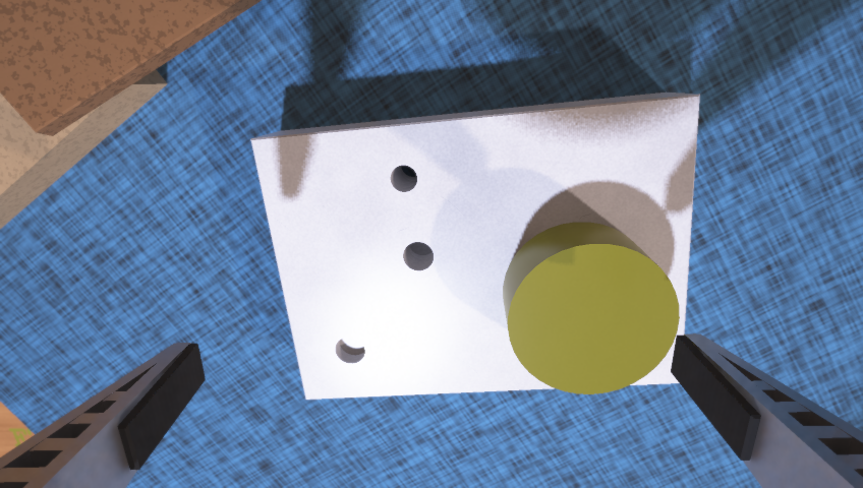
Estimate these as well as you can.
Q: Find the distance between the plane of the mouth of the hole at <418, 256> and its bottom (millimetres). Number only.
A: 15
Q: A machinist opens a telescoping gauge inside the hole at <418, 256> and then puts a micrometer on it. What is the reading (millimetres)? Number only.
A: 10
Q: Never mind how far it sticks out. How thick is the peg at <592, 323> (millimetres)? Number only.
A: 46
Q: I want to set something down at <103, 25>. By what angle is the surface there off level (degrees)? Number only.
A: 21
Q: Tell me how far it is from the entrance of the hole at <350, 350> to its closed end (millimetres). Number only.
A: 6
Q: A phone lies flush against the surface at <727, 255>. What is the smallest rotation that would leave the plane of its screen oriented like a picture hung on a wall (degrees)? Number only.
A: 90
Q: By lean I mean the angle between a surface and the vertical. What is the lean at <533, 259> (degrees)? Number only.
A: 0
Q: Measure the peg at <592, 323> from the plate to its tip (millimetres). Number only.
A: 21
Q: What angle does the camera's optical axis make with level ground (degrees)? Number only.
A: 71
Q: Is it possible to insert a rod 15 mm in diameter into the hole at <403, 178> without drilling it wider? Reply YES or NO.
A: NO
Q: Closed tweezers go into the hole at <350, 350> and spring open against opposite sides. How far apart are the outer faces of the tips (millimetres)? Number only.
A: 10
